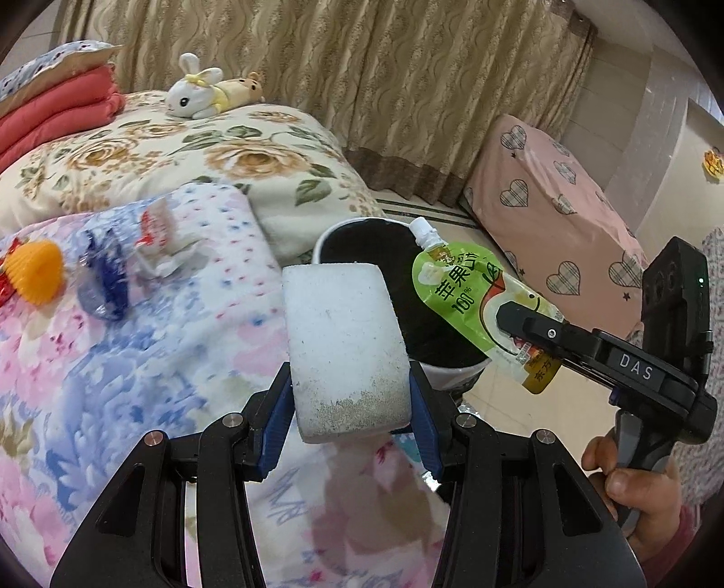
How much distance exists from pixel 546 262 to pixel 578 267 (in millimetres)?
200

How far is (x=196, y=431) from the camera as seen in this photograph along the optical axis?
0.14 metres

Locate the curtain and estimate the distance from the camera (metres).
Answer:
(362, 68), 1.096 metres

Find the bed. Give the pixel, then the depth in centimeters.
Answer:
(136, 362), 16.0 centimeters

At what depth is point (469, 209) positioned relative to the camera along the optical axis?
1.76 meters

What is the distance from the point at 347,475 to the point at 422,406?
0.10 meters

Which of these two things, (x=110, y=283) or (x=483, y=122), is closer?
(x=110, y=283)

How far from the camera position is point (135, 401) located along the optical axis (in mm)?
141

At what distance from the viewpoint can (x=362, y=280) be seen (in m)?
0.13

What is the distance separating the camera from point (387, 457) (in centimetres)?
16.4

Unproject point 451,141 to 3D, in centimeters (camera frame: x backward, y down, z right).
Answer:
(-149.0, -99.0, 65.4)

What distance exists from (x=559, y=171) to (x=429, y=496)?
5.939 feet

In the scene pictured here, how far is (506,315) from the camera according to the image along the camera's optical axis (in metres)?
0.15

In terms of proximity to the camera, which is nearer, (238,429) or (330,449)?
(238,429)

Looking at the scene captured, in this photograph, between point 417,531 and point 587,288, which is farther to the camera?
point 587,288

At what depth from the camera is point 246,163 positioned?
39.7 cm

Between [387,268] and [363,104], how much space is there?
1346 millimetres

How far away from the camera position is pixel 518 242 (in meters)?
1.38

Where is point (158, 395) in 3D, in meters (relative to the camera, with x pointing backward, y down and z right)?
(-0.150, 0.068, -0.130)
